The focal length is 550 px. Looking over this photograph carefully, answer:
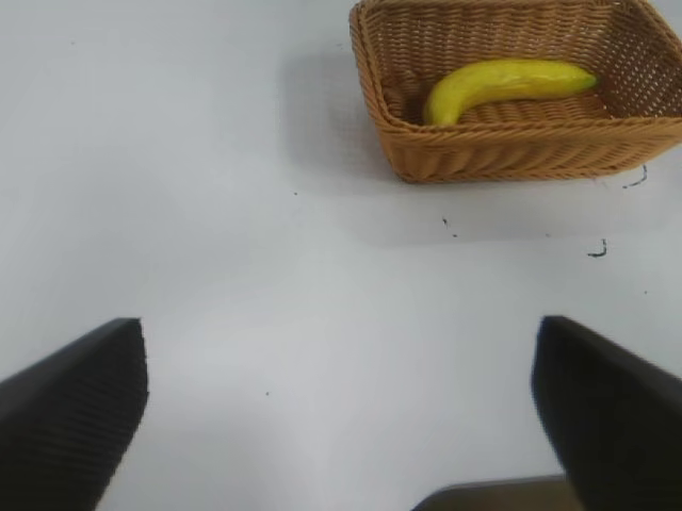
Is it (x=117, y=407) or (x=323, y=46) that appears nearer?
(x=117, y=407)

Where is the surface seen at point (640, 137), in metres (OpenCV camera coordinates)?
(0.204, -0.072, 0.385)

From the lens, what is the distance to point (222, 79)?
495mm

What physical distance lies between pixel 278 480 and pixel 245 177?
22.4 cm

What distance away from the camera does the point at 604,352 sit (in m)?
0.10

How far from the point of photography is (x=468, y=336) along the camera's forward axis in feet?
1.16

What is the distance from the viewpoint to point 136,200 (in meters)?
0.41

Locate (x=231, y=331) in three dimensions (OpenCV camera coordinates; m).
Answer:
(-0.073, 0.057, 0.349)

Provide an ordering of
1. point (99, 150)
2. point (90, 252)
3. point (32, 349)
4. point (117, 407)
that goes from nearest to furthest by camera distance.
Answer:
point (117, 407)
point (32, 349)
point (90, 252)
point (99, 150)

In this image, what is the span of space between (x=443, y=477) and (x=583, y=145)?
24.1 centimetres

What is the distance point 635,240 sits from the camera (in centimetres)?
41.2

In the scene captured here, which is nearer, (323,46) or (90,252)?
(90,252)

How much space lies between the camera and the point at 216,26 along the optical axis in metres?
0.54

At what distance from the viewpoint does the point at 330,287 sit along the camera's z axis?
14.64 inches

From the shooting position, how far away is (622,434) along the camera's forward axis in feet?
0.29

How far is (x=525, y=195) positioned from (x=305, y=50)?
0.822 feet

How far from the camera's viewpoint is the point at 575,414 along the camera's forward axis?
4.15 inches

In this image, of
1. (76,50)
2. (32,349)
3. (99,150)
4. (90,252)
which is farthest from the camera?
(76,50)

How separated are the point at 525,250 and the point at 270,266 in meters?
0.18

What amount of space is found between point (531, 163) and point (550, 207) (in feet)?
0.13

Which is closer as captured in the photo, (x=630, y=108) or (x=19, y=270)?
(x=19, y=270)

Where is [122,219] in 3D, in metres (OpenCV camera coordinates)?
(-0.162, -0.015, 0.397)

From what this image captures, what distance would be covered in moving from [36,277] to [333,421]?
0.708ft
